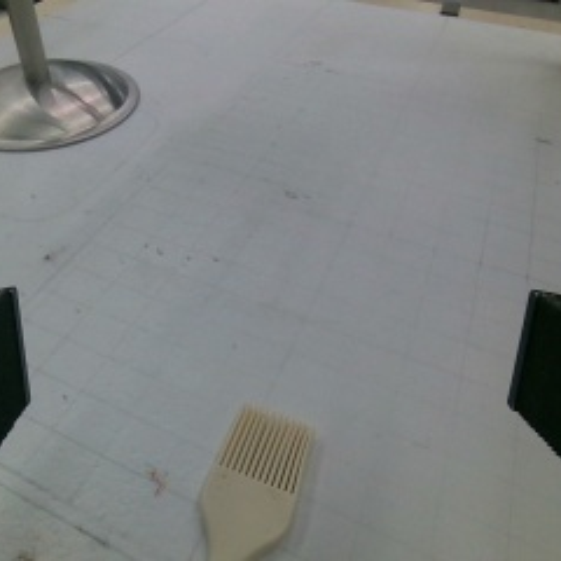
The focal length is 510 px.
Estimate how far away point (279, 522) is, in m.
0.171
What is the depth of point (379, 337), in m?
0.234
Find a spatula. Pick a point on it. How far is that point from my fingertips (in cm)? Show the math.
Where the fingertips would meet: pixel (260, 313), depth ≈ 11.4 cm
Spatula: pixel (258, 482), depth ≈ 17.9 cm
Ahead = object depth - fingertip depth = 17.9 - 11.4 = 6.5 cm
Right of the fingertips ≈ 0.5 cm
Down from the fingertips ≈ 6.4 cm
Total distance = sqrt(ahead^2 + right^2 + down^2) = sqrt(6.5^2 + 0.5^2 + 6.4^2) = 9.1 cm
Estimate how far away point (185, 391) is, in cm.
21.3
